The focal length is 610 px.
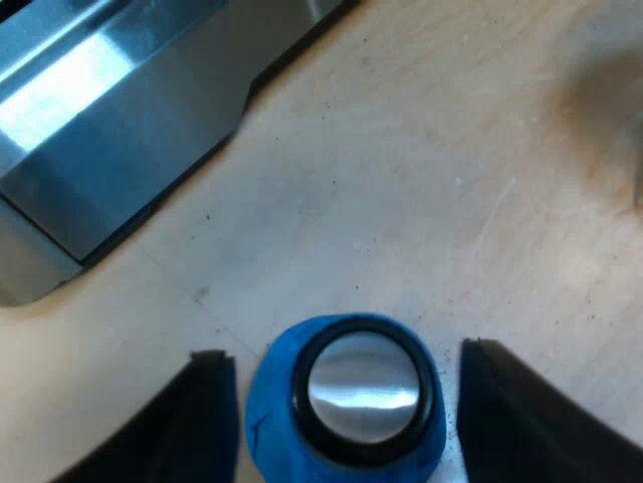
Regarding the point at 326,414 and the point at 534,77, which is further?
the point at 534,77

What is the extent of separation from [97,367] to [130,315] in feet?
0.05

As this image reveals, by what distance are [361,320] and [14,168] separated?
8.2 centimetres

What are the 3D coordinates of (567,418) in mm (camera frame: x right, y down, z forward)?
(33, 22, 86)

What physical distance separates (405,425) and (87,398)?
103mm

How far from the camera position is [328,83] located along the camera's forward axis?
0.20m

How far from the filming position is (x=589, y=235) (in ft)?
0.61

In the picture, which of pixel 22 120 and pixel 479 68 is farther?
pixel 479 68

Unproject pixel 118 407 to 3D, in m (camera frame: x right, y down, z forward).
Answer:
(-0.057, 0.040, 0.164)

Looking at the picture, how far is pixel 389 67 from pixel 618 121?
0.08m

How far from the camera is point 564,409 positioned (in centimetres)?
8.9

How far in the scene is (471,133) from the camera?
0.639 feet

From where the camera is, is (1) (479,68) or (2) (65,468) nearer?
(2) (65,468)

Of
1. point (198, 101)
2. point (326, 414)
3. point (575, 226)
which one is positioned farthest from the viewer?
point (575, 226)

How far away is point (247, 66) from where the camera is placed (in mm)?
164

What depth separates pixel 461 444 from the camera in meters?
0.12

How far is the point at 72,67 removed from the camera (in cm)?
13.4

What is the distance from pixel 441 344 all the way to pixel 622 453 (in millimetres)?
96

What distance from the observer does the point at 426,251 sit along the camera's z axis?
182mm

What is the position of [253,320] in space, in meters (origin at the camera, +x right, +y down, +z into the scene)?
(-0.022, 0.018, 0.173)

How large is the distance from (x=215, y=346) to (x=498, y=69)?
0.419 ft

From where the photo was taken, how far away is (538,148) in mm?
194

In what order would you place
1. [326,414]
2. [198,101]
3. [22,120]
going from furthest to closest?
[198,101] → [22,120] → [326,414]
